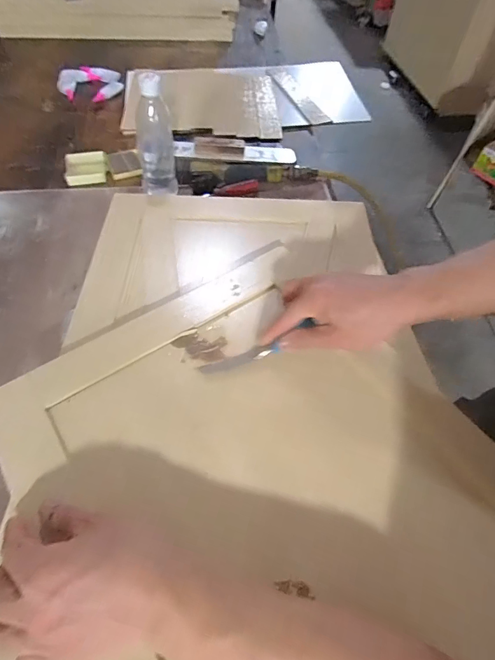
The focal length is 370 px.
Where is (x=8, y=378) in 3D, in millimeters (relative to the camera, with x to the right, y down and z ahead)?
(-305, 62, 477)

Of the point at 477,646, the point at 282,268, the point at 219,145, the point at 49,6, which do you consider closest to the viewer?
the point at 477,646

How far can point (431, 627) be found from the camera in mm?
286

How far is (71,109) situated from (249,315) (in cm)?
74.1

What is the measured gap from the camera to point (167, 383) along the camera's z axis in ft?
1.284

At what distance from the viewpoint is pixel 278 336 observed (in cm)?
38.8

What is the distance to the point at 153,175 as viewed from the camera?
2.073ft

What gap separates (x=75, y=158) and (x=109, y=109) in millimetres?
218

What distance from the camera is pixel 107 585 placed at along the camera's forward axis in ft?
0.797

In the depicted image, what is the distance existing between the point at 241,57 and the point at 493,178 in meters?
1.190

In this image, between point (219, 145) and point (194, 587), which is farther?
point (219, 145)

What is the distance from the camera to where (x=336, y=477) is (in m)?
0.346

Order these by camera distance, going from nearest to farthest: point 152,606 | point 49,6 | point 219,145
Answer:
point 152,606 < point 219,145 < point 49,6

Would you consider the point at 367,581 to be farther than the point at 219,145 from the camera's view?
No

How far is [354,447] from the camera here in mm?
361

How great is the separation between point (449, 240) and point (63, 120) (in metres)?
1.910

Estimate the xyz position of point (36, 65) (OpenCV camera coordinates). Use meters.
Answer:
(-0.531, -0.667, 0.942)

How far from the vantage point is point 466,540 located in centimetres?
31.5

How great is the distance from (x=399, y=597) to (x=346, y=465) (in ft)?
0.344

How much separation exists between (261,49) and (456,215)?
1328 millimetres

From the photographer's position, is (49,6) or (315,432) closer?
(315,432)

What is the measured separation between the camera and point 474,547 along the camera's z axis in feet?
1.022

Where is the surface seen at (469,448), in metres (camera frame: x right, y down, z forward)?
(0.210, 0.112, 0.354)
